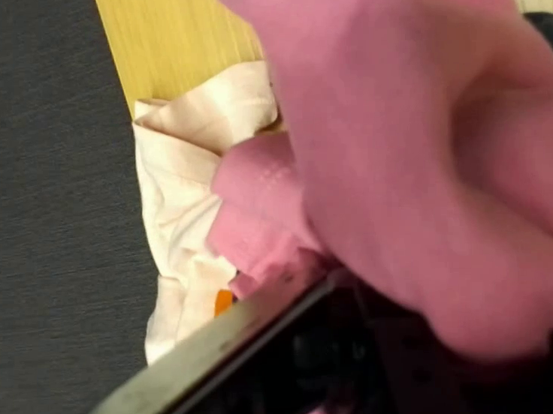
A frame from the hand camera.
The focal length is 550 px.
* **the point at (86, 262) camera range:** 1306 mm
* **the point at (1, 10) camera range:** 1229 mm
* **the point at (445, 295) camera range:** 101 mm
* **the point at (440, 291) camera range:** 102 mm
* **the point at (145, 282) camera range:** 1253 mm
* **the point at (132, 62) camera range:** 291 mm
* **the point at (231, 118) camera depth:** 267 mm
